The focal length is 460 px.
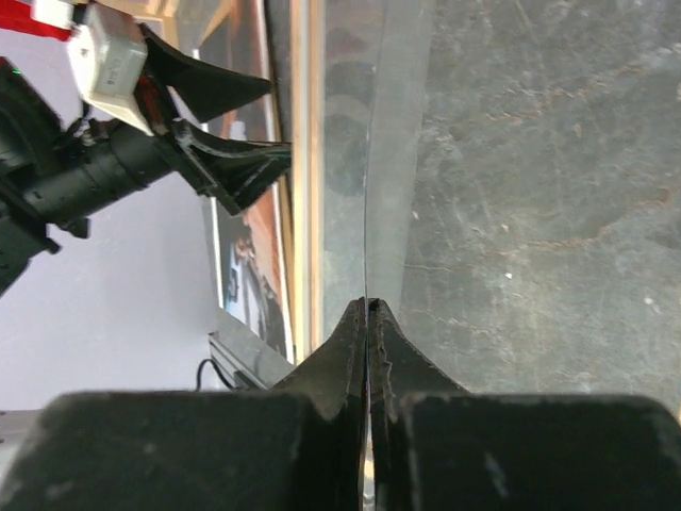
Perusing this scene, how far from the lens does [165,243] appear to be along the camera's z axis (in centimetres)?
89.4

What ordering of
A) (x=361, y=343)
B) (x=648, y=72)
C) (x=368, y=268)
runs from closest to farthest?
1. (x=361, y=343)
2. (x=648, y=72)
3. (x=368, y=268)

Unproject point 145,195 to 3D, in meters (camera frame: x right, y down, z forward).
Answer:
(-0.356, -0.110, 0.870)

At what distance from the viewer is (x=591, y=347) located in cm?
18.8

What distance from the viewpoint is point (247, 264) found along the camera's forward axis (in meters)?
0.615

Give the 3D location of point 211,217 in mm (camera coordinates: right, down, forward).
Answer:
(-208, -61, 765)

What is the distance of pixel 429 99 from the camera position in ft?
0.852

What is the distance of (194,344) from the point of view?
93.4 cm

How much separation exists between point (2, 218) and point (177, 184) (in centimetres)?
56.0

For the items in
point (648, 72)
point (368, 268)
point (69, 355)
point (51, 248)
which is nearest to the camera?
point (648, 72)

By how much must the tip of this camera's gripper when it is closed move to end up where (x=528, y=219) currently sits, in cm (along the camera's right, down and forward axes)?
(7.9, -3.4, 6.0)

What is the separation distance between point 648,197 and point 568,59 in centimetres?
6.6

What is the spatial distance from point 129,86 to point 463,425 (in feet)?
1.099

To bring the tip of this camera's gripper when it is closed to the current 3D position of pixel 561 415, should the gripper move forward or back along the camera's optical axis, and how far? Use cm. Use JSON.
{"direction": "back", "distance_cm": 11.8}

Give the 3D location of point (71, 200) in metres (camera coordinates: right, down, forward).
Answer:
(-0.206, -0.042, 0.368)

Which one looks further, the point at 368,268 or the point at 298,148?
the point at 298,148

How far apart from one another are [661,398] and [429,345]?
0.142 m

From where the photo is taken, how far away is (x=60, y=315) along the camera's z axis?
32.57 inches

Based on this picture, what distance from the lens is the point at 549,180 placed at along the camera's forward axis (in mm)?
196

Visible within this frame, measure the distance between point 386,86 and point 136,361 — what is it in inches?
30.92

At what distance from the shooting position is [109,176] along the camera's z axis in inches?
14.32

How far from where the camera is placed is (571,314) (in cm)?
19.5

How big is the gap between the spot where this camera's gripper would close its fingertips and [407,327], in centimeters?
16.9

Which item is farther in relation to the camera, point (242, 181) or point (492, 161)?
point (242, 181)

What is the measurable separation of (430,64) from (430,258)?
0.365 ft

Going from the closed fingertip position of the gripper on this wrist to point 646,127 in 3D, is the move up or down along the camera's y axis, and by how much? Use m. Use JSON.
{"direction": "up", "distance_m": 0.063}

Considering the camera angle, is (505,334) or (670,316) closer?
(670,316)
